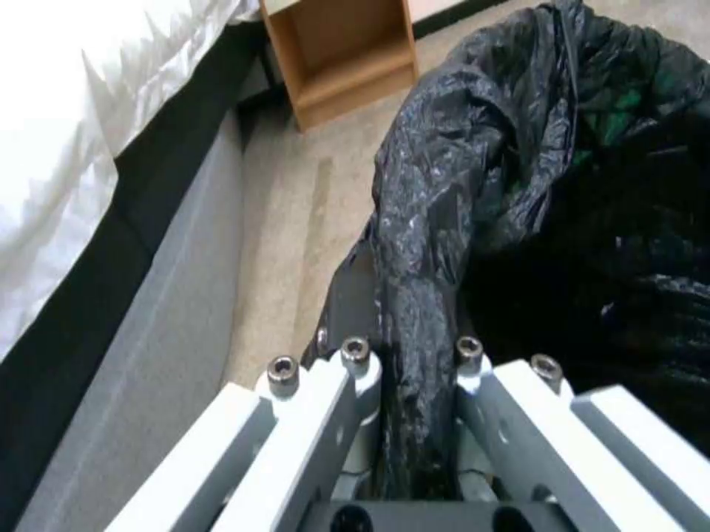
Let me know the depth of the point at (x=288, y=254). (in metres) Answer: Roughly 0.774 m.
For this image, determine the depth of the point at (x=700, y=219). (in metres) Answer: Roughly 0.170 m.
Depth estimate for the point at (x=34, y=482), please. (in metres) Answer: Roughly 0.338 m.
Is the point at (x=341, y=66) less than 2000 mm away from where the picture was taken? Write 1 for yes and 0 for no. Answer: 1
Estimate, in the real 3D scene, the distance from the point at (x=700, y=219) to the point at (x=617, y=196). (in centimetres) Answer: Roughly 4.0 cm.
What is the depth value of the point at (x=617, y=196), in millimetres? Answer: Roughly 170 mm.
